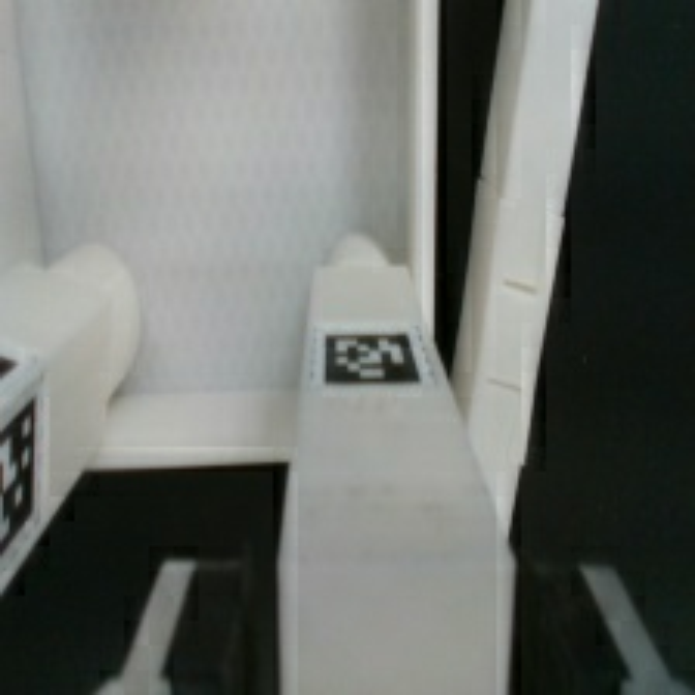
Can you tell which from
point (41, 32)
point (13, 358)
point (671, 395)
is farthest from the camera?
point (671, 395)

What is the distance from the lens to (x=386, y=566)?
0.227 ft

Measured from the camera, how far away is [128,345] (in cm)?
18.3

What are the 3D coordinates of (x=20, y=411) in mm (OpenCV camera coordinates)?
(-83, 10, 123)

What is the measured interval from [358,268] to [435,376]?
6.4 centimetres

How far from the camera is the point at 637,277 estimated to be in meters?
0.19

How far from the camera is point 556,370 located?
0.650 ft

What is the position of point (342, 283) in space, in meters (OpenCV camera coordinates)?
(-0.003, -0.010, 0.150)

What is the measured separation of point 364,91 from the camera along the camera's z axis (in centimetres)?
17.8

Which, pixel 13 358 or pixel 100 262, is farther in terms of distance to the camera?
pixel 100 262

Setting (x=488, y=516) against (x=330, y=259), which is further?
(x=330, y=259)

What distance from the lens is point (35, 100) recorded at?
7.01 inches

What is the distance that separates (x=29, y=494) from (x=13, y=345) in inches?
0.89

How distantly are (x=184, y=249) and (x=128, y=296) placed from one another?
2.2 centimetres

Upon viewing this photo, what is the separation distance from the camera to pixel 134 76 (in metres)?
0.18

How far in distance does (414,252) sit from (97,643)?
0.17 m

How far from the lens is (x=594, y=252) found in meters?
0.19

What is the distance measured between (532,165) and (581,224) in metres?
0.05

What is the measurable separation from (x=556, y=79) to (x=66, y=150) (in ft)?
0.56

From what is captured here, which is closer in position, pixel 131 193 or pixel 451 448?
pixel 451 448

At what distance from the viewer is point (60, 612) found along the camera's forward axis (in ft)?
0.71

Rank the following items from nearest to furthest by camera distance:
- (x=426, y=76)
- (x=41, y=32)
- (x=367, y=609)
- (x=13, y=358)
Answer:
(x=367, y=609) < (x=13, y=358) < (x=426, y=76) < (x=41, y=32)

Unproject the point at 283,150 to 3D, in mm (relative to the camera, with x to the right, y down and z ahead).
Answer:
(-25, -40, 182)
